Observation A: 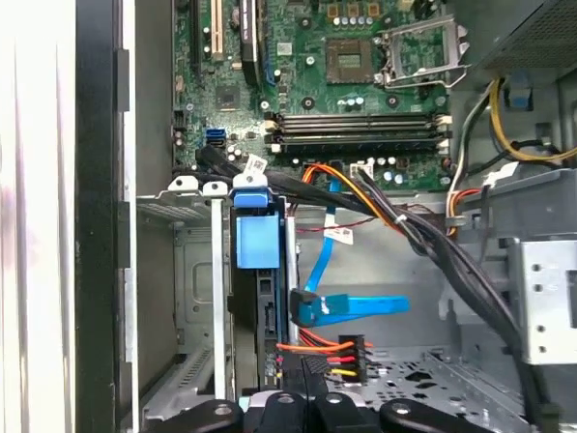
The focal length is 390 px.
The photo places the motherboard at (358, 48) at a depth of 35.8 centimetres.
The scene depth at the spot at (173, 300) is 34.2 centimetres.
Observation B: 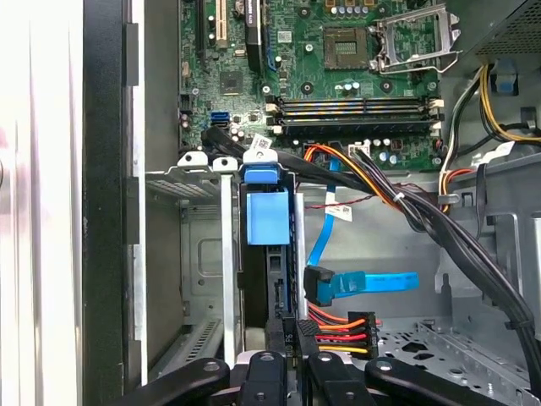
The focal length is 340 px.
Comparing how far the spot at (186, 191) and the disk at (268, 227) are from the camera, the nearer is the disk at (268, 227).
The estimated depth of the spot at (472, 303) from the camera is 28.5 centimetres.
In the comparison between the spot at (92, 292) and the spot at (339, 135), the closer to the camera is the spot at (92, 292).
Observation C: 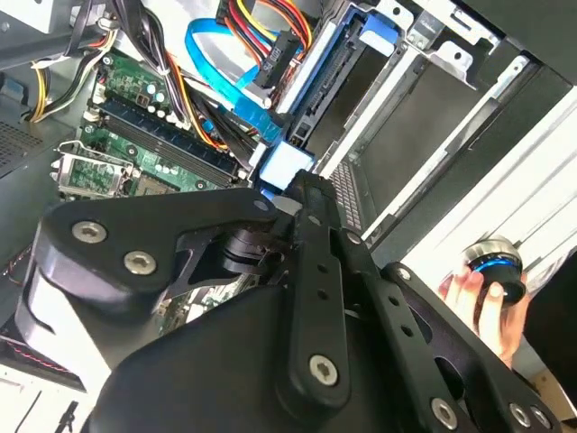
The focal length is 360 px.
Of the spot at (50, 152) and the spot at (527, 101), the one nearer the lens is the spot at (527, 101).
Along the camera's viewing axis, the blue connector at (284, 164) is 20.6 centimetres out.
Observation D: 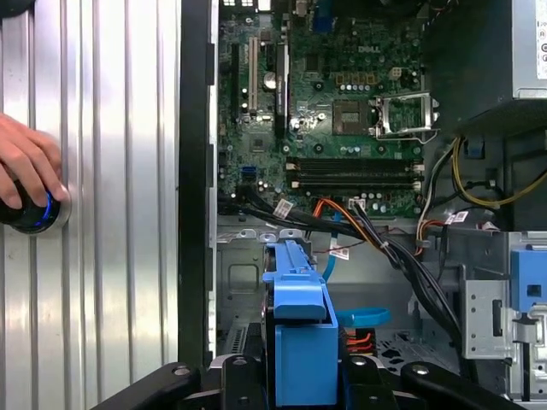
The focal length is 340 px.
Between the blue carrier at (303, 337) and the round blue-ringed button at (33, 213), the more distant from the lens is the round blue-ringed button.
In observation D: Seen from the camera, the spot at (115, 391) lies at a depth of 42.6 centimetres.
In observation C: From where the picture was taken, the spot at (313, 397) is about 5.7 centimetres away.
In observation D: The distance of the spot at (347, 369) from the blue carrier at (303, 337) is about 1.7 centimetres.
